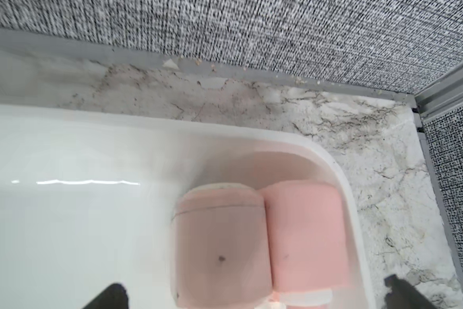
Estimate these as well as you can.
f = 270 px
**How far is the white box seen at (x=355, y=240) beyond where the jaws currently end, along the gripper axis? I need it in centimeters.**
8.0 cm.

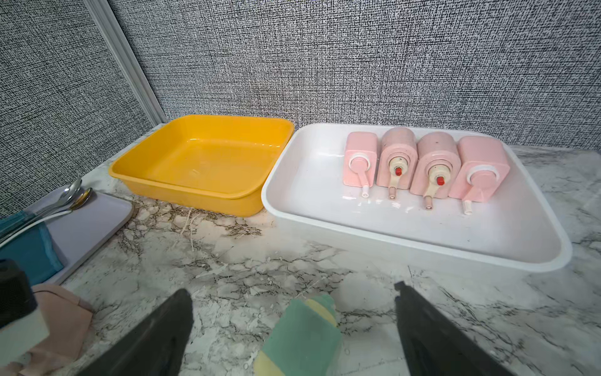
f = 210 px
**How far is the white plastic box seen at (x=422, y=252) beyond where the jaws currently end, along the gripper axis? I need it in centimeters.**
12.3 cm.

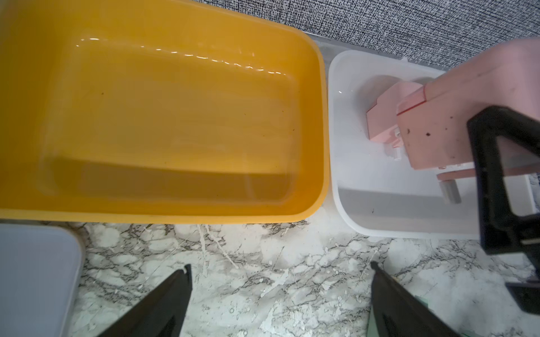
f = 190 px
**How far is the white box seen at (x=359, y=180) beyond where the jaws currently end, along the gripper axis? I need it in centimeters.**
20.6 cm.

